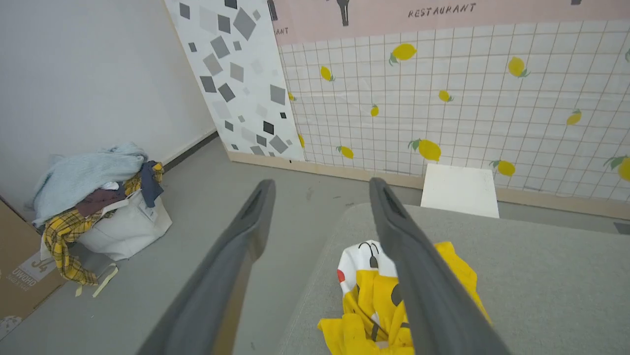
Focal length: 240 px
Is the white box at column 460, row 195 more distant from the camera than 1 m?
no
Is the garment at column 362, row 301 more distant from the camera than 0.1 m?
yes
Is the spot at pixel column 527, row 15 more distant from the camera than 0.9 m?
no
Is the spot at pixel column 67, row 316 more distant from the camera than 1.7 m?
no
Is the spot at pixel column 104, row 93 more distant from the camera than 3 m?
no
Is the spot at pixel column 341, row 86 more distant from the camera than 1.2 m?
no
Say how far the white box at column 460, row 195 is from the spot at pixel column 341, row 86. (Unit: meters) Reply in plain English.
Just about 0.562 m.
